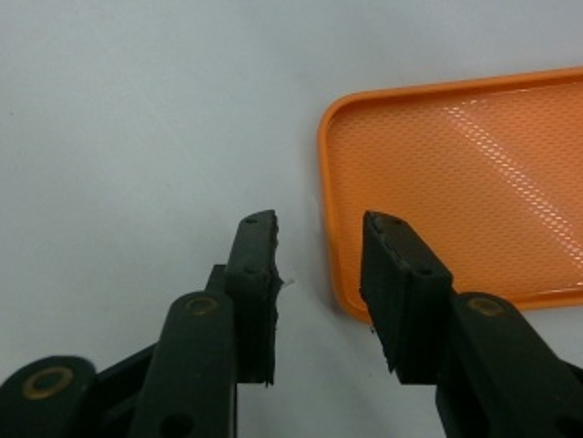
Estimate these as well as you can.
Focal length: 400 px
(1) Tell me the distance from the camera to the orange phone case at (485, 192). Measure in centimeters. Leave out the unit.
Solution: 13.5
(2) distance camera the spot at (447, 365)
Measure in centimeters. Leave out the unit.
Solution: 7.0
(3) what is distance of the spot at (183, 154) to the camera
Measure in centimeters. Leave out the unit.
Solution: 13.7
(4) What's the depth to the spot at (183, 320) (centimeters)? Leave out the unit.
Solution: 6.5
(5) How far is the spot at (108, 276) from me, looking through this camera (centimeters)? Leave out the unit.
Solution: 13.6
